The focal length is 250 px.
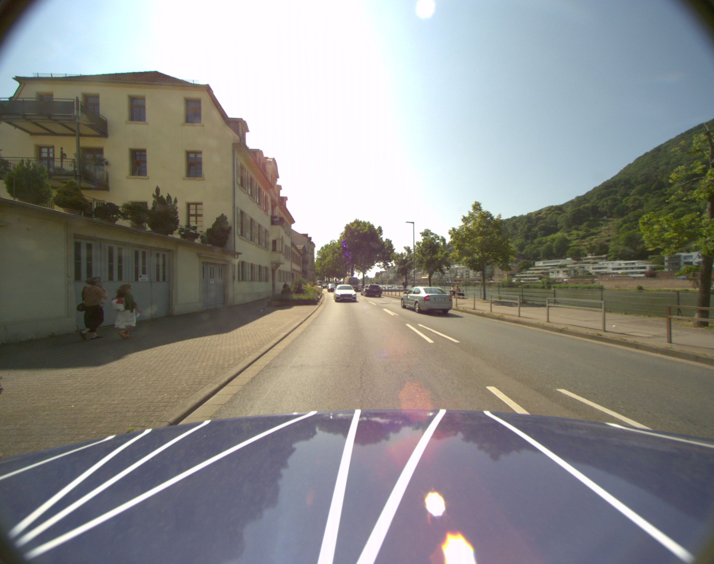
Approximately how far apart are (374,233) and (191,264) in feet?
131

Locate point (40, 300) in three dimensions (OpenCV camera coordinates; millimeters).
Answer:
(-9128, 460, 7209)

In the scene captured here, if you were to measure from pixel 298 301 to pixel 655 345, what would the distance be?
1643 centimetres

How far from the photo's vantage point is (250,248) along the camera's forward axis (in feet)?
67.3

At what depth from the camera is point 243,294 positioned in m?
18.7

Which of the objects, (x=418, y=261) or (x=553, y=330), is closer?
(x=553, y=330)

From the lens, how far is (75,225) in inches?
303

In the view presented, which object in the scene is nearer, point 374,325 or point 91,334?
point 91,334

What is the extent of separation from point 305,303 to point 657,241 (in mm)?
16914

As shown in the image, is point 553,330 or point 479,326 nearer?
point 553,330

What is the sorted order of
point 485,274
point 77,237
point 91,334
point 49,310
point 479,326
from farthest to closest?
point 485,274, point 479,326, point 77,237, point 49,310, point 91,334

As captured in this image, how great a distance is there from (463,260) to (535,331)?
1199 centimetres

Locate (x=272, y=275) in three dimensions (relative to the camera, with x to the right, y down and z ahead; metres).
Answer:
(-9.42, -1.03, 27.35)

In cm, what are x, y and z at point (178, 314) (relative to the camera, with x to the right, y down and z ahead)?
(-875, 145, 1218)

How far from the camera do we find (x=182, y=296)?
491 inches

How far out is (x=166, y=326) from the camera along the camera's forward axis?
978cm

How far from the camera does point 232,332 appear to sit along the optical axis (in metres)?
8.52

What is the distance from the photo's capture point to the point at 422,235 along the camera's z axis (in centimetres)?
3289

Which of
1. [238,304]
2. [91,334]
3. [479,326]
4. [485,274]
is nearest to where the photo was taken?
[91,334]

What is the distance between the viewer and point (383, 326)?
33.6 feet

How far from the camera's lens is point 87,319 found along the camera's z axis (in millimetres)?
6979

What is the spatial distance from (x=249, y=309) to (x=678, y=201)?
62.3ft

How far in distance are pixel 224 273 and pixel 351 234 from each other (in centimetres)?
3668
